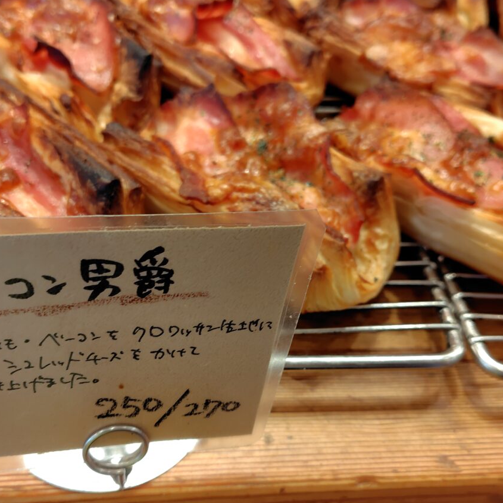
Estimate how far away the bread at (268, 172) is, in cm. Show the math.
Edges: (112, 124), (369, 301)
Real size ≈ 14.5 cm
Size in pixels = sqrt((369 - 112)^2 + (301 - 124)^2) = 312 px
Focal length ≈ 510 px
Distance = focal length * real size / size in pixels = 510 * 14.5 / 312 = 23.7 cm
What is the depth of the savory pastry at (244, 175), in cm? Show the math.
Edges: (112, 122), (371, 300)
Real size ≈ 14.6 cm
Size in pixels = sqrt((371 - 112)^2 + (300 - 122)^2) = 314 px
Distance = focal length * real size / size in pixels = 510 * 14.6 / 314 = 23.7 cm
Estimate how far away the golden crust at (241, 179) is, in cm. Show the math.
Edges: (115, 123), (370, 300)
Real size ≈ 14.5 cm
Size in pixels = sqrt((370 - 115)^2 + (300 - 123)^2) = 310 px
Distance = focal length * real size / size in pixels = 510 * 14.5 / 310 = 23.9 cm
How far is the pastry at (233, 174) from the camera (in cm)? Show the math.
Edges: (114, 122), (371, 300)
Real size ≈ 14.5 cm
Size in pixels = sqrt((371 - 114)^2 + (300 - 122)^2) = 313 px
Distance = focal length * real size / size in pixels = 510 * 14.5 / 313 = 23.6 cm
